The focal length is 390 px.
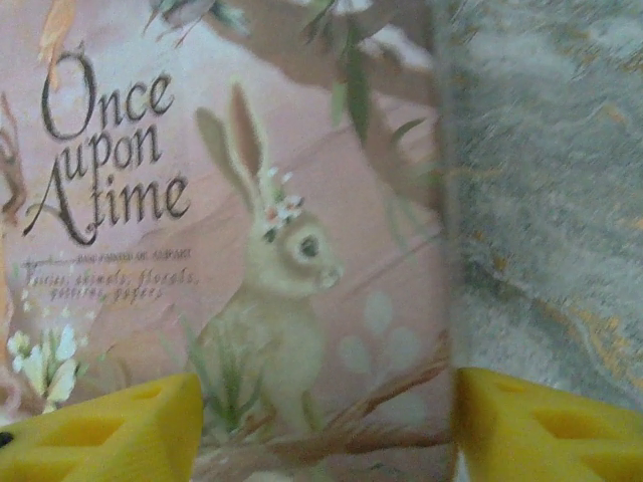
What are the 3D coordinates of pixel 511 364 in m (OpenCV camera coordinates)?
(0.071, 0.046, 0.146)

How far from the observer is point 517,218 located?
0.145 metres

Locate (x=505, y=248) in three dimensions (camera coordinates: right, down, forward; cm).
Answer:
(6.9, 0.3, 14.7)

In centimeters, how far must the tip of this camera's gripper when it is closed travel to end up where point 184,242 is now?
5.1

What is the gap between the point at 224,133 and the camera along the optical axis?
94mm

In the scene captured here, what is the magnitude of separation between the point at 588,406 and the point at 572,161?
9.8cm

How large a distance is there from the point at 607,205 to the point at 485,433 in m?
0.101

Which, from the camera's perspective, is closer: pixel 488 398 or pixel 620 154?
pixel 488 398

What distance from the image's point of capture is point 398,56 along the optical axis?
0.077m

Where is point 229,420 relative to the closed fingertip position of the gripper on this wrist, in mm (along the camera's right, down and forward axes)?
(-24, 8, 1)

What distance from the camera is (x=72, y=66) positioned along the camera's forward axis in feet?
0.389

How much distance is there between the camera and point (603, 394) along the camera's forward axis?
0.441 ft

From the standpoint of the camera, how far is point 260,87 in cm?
9.0

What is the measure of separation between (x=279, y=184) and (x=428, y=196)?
0.107ft

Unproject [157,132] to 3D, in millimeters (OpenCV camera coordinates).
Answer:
(-44, -29, 104)

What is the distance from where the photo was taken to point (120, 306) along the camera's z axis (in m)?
0.110

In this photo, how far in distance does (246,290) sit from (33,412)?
0.310 feet

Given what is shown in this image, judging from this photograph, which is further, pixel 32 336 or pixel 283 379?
pixel 32 336

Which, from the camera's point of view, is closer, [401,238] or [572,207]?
[401,238]

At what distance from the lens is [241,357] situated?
0.303 ft

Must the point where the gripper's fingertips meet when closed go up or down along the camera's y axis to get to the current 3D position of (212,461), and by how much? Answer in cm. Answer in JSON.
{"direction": "down", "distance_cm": 1.9}

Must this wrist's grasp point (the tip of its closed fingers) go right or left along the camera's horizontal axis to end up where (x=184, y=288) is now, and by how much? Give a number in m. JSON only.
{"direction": "left", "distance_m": 0.037}

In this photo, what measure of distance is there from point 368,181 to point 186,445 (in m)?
0.069

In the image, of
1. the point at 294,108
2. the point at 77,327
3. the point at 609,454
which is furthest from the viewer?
the point at 77,327

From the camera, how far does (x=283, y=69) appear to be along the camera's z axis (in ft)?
0.285

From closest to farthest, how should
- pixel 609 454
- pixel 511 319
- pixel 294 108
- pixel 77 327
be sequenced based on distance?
pixel 609 454 < pixel 294 108 < pixel 77 327 < pixel 511 319
